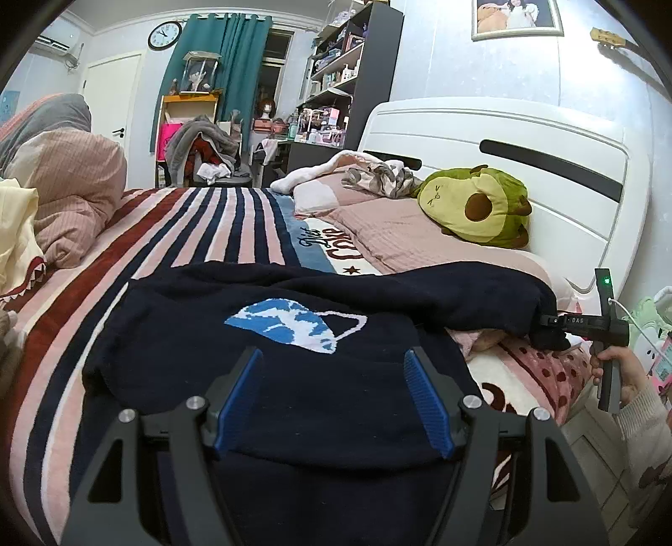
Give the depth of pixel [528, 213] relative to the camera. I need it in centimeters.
The camera is 49.4 cm from pixel [528, 213].
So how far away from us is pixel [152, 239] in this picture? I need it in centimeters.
Roughly 52.0 cm from the viewpoint.
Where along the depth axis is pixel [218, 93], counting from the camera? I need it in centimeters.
I'd estimate 193.3 cm.
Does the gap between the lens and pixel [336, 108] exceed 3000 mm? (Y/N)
N
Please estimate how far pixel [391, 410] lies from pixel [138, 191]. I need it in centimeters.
Just about 133.8 cm.
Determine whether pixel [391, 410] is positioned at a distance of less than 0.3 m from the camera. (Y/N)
Y
